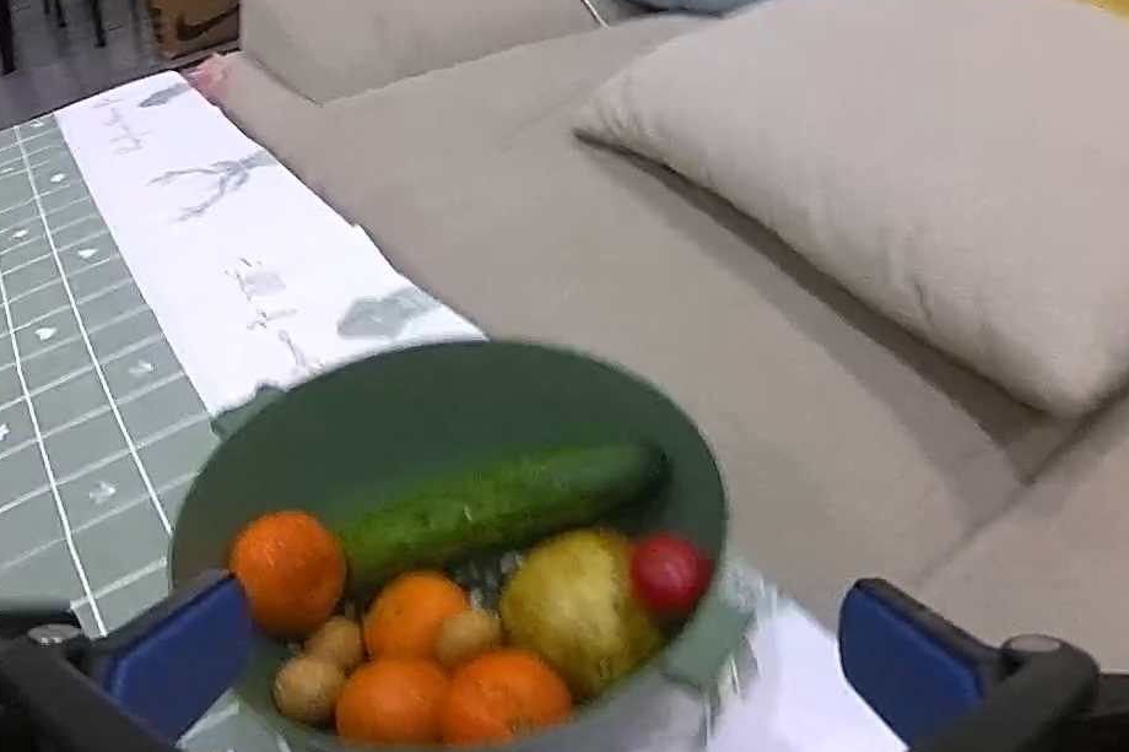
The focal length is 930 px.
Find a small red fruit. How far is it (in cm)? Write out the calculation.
Pixel: (666, 571)
Endpoints: (671, 535), (671, 617)
Size in the image = 617 − 535 = 82 px
Real size ≈ 2.7 cm
Depth = focal length × real size ÷ size in the image = 930 × 2.7 ÷ 82 = 30.6 cm
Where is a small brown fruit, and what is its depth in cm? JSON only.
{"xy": [312, 682], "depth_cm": 30.9}
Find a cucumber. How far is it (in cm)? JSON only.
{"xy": [523, 499], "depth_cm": 34.5}
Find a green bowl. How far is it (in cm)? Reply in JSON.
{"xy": [346, 444], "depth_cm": 38.3}
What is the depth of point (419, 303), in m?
0.559
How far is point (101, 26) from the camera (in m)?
2.761
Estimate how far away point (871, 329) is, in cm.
49.7
